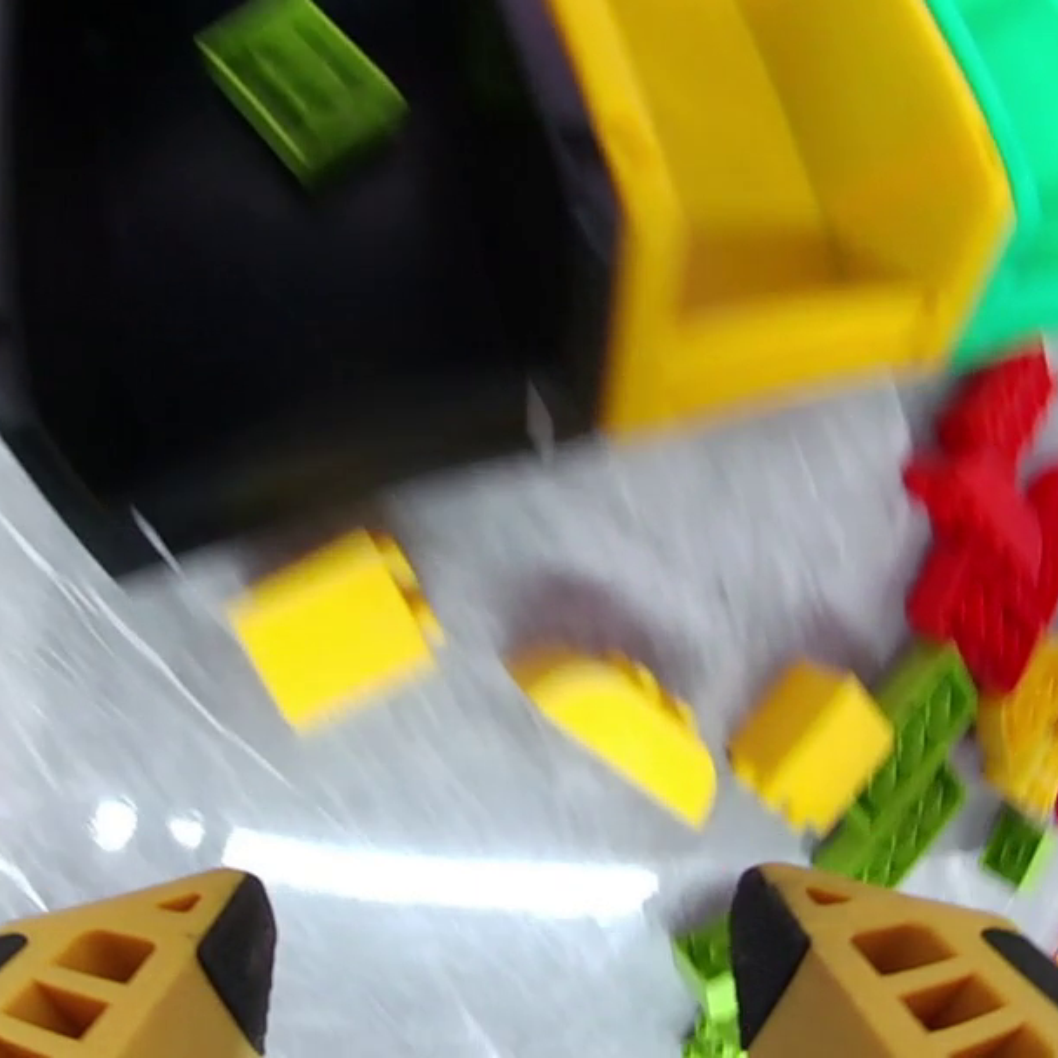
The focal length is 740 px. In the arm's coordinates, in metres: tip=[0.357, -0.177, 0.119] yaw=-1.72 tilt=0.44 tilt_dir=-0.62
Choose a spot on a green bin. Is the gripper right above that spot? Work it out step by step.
Green bin: at (1050, 174)
Spot straight below the gripper: (426, 682)
Gap right in the picture ≈ 0.243 m
Gap up in the picture ≈ 0.191 m
Picture right, in the arm's axes = (cos(yaw), sin(yaw)) = (cos(-1.72), sin(-1.72)) = (-0.149, -0.989)
Picture up, in the arm's axes = (-sin(yaw), cos(yaw)) = (0.989, -0.149)
Move = gap right * picture right + gap up * picture up = 0.243 * (-0.149, -0.989) + 0.191 * (0.989, -0.149) = (0.153, -0.269) m
Target = tip + move = (0.357, -0.177) + (0.153, -0.269) = (0.510, -0.446) m
Length of the move = sqrt(0.153^2 + (-0.269)^2) = 0.309 m
Lined up (within 0.02 m)? 0.309 >= 0.02, so no
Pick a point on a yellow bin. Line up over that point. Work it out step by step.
Yellow bin: at (806, 157)
Spot straight below the gripper: (426, 682)
Gap right in the picture ≈ 0.123 m
Gap up in the picture ≈ 0.168 m
Picture right, in the arm's axes = (cos(yaw), sin(yaw)) = (cos(-1.72), sin(-1.72)) = (-0.149, -0.989)
Picture up, in the arm's axes = (-sin(yaw), cos(yaw)) = (0.989, -0.149)
Move = gap right * picture right + gap up * picture up = 0.123 * (-0.149, -0.989) + 0.168 * (0.989, -0.149) = (0.148, -0.147) m
Target = tip + move = (0.357, -0.177) + (0.148, -0.147) = (0.505, -0.324) m
Length of the move = sqrt(0.148^2 + (-0.147)^2) = 0.209 m
Lined up to begin with (within 0.02 m)? 0.209 >= 0.02, so no
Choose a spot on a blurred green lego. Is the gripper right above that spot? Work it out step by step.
Blurred green lego: at (298, 87)
Spot straight below the gripper: (426, 682)
Gap right in the picture ≈ -0.039 m
Gap up in the picture ≈ 0.161 m
Picture right, in the arm's axes = (cos(yaw), sin(yaw)) = (cos(-1.72), sin(-1.72)) = (-0.149, -0.989)
Picture up, in the arm's axes = (-sin(yaw), cos(yaw)) = (0.989, -0.149)
Move = gap right * picture right + gap up * picture up = -0.039 * (-0.149, -0.989) + 0.161 * (0.989, -0.149) = (0.165, 0.015) m
Target = tip + move = (0.357, -0.177) + (0.165, 0.015) = (0.522, -0.162) m
Length of the move = sqrt(0.165^2 + 0.015^2) = 0.166 m
Lined up (within 0.02 m)? 0.166 >= 0.02, so no
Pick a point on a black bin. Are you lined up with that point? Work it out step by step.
Black bin: at (180, 348)
Spot straight below the gripper: (426, 682)
Gap right in the picture ≈ -0.067 m
Gap up in the picture ≈ 0.091 m
Picture right, in the arm's axes = (cos(yaw), sin(yaw)) = (cos(-1.72), sin(-1.72)) = (-0.149, -0.989)
Picture up, in the arm's axes = (-sin(yaw), cos(yaw)) = (0.989, -0.149)
Move = gap right * picture right + gap up * picture up = -0.067 * (-0.149, -0.989) + 0.091 * (0.989, -0.149) = (0.100, 0.053) m
Target = tip + move = (0.357, -0.177) + (0.100, 0.053) = (0.457, -0.124) m
Length of the move = sqrt(0.100^2 + 0.053^2) = 0.113 m
Lined up (within 0.02 m)? 0.113 >= 0.02, so no
